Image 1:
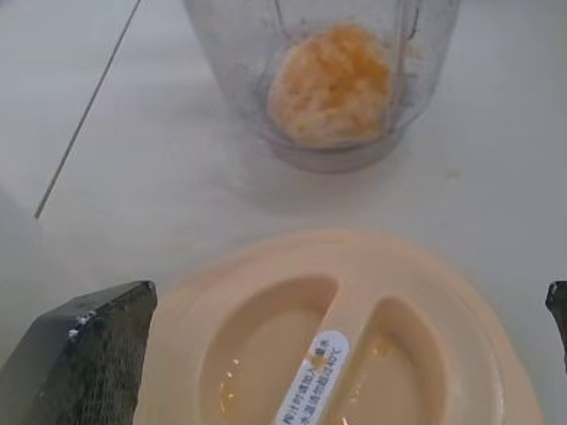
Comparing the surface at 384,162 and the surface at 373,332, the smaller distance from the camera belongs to the surface at 373,332.
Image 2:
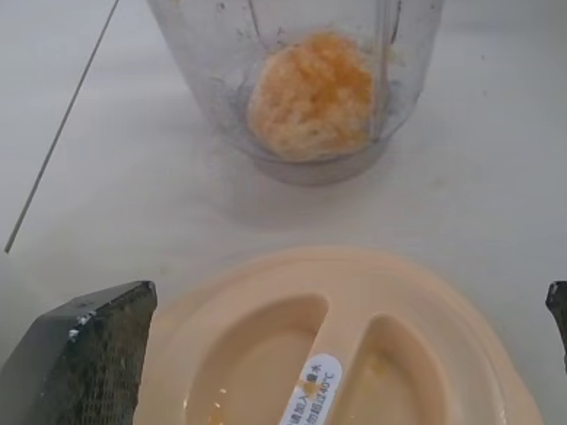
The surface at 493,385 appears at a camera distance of 6.6 inches.
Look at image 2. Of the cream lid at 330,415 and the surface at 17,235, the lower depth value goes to the cream lid at 330,415.
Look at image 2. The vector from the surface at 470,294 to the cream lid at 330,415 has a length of 3.1 inches.
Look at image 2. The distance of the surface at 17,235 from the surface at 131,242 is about 2.2 inches.
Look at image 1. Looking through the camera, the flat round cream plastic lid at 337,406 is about 6.9 inches away.
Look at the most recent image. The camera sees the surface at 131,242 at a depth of 9.9 inches.
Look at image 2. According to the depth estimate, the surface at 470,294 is 8.3 inches from the camera.
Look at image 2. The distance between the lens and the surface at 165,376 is 7.1 inches.
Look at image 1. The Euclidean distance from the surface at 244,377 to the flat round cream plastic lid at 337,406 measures 1.3 inches.
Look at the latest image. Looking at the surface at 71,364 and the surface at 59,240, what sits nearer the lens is the surface at 71,364.
